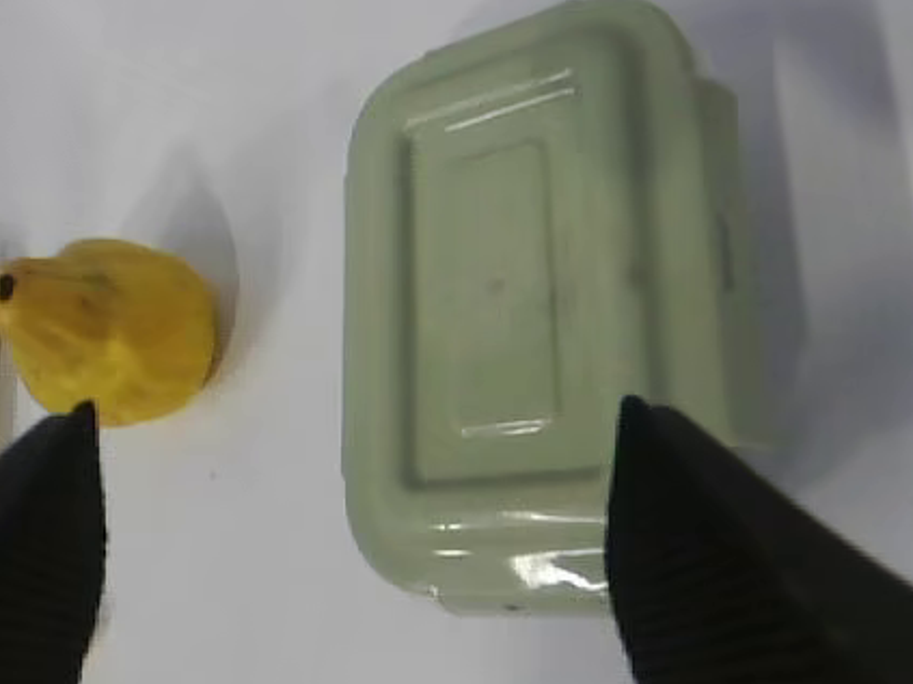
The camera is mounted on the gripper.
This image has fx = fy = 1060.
- Length of the lunch box?
- approx. 15.1 cm
- The pear or the lunch box, farther from camera?
- the pear
- Width of the lunch box please.
- approx. 10.6 cm
- I'm curious how wide the pear is.
- approx. 7.4 cm
